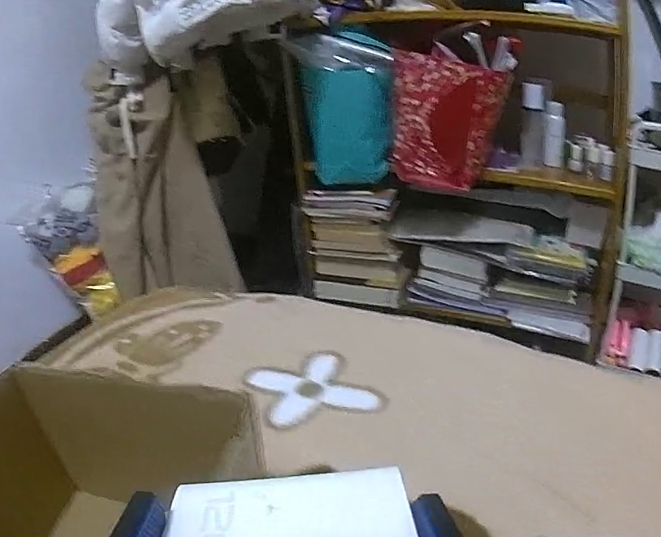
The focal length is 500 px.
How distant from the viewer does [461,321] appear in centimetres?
112.1

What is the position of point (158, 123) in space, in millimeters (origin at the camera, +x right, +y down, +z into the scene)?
(-354, -322, 1001)

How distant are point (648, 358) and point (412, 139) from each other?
676 mm

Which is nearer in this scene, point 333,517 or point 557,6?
point 333,517

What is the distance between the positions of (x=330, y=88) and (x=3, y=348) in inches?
39.29

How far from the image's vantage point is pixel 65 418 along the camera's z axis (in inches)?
9.37

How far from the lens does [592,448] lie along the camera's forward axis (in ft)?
1.00

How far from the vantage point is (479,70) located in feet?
2.63

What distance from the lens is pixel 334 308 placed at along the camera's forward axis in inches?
20.17

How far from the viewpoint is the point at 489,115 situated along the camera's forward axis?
2.795ft

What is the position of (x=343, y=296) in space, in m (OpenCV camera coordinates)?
(0.029, 0.064, 1.182)

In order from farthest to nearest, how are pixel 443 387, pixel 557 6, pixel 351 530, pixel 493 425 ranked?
pixel 557 6, pixel 443 387, pixel 493 425, pixel 351 530

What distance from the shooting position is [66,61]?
1132 mm

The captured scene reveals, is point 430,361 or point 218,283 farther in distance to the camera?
point 218,283

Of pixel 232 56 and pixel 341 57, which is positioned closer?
pixel 341 57

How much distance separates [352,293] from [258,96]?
1.767ft

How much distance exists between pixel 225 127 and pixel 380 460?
95.0 cm

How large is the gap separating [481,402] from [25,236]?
1.08 metres

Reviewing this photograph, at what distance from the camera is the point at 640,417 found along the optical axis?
33.1 cm

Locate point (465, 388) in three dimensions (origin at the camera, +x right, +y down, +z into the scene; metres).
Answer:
(0.107, 0.090, 0.374)

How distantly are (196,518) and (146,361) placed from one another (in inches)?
15.17

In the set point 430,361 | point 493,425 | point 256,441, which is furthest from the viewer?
point 430,361

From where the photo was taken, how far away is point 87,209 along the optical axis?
110.4 centimetres
